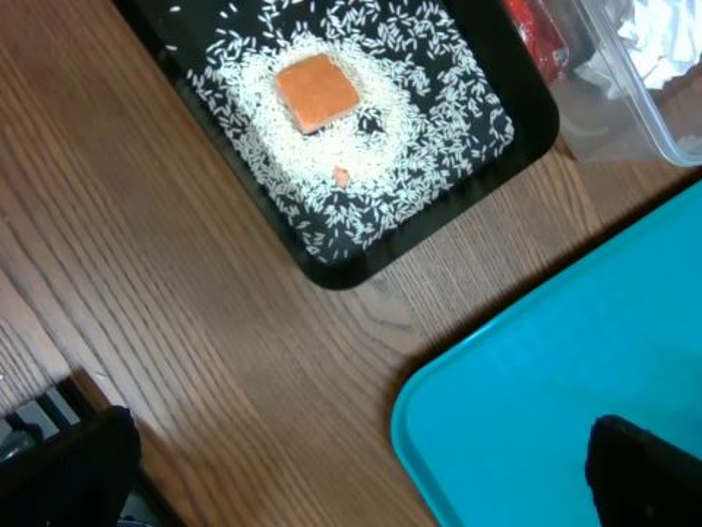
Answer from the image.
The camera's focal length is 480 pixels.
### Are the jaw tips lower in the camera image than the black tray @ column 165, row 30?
yes

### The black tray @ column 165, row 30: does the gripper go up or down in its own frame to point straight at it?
up

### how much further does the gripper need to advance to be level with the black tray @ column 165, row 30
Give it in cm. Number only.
24.6

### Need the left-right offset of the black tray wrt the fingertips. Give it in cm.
11.9 left

